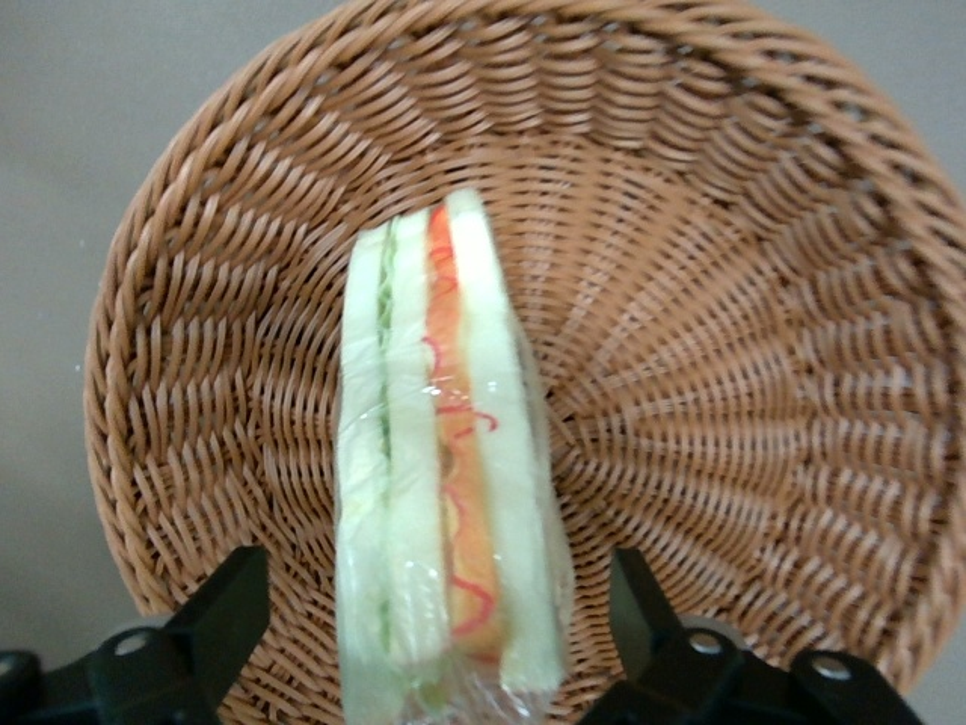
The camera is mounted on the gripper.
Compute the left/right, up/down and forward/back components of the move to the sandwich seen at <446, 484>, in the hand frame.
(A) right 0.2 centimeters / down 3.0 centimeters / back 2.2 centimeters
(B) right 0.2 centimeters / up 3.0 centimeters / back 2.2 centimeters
(B) right 0.2 centimeters / up 3.0 centimeters / back 2.2 centimeters

